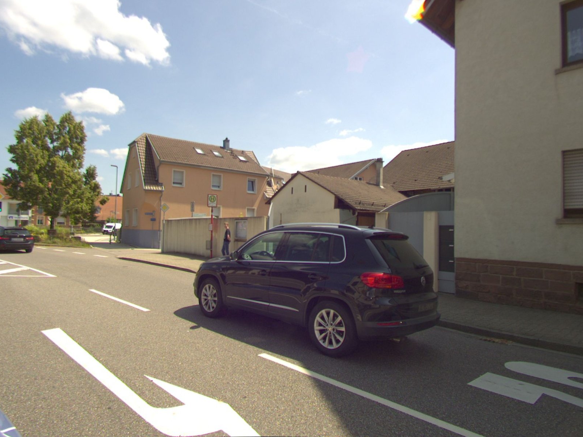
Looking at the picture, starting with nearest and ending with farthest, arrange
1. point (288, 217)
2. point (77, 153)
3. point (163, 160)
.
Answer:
1. point (288, 217)
2. point (163, 160)
3. point (77, 153)

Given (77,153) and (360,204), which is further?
(77,153)

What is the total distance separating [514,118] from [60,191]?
3707cm

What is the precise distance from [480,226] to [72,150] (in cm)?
3231

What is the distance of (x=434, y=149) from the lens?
35802 mm

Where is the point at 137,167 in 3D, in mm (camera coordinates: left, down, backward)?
(12970, -4213, -29846)

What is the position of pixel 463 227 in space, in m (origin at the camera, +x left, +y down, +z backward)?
(-3.99, 0.21, -8.79)

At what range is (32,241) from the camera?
1864cm

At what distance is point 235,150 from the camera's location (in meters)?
38.3

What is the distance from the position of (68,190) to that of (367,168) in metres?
31.6

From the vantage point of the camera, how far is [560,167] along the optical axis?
24.6ft

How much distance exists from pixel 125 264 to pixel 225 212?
17987 millimetres

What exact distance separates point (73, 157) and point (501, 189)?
33998 millimetres

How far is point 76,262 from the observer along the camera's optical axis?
15028mm

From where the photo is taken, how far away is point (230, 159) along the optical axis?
1384 inches

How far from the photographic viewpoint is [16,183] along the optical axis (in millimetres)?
28795

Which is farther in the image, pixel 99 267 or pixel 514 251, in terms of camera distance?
pixel 99 267

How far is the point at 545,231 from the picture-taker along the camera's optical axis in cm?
762

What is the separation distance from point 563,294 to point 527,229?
134cm

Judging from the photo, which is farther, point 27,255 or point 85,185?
point 85,185

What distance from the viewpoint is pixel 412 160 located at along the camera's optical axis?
119ft

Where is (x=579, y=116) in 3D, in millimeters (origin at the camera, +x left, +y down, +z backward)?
(-5444, -1881, -7294)

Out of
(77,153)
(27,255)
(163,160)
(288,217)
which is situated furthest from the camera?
(77,153)
